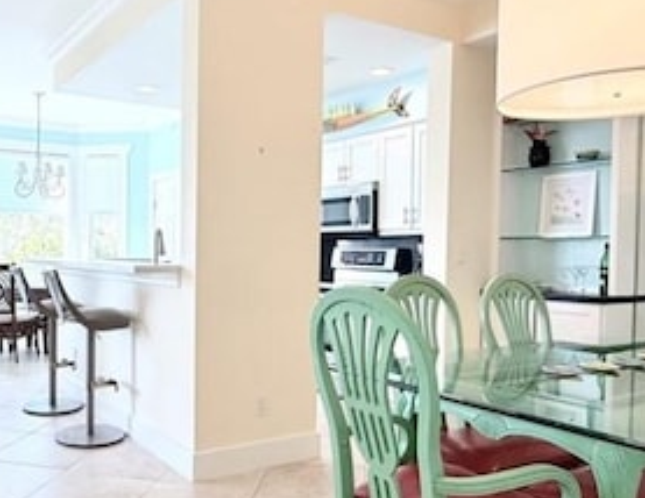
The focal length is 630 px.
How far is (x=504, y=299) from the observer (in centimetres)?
311

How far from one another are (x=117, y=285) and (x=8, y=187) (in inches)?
185

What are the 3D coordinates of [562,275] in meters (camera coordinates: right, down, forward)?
(1.47, 0.19, 4.40)

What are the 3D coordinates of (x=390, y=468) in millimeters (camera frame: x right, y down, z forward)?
(157, 574, 1676)

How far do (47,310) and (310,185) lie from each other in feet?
6.20

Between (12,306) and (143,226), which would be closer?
(12,306)

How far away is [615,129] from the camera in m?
3.99

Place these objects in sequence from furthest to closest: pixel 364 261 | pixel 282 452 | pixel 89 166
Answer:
pixel 89 166, pixel 364 261, pixel 282 452

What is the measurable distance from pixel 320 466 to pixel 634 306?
203 cm

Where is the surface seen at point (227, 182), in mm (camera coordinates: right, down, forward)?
(-495, -319, 3091)

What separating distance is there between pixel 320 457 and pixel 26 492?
1.52 metres

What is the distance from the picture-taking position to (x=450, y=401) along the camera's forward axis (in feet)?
6.81

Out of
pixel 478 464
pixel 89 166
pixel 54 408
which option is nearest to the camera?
pixel 478 464

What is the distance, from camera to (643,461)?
1.67 metres

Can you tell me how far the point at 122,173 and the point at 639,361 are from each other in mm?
6879

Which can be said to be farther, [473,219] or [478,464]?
[473,219]

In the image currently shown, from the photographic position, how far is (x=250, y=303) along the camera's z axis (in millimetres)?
3197

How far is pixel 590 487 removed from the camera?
77.1 inches

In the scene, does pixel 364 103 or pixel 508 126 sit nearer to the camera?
pixel 508 126

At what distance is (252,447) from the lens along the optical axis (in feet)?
10.4

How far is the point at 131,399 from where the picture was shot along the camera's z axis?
142 inches

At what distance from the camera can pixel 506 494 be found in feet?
5.85

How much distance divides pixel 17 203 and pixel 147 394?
5.28m
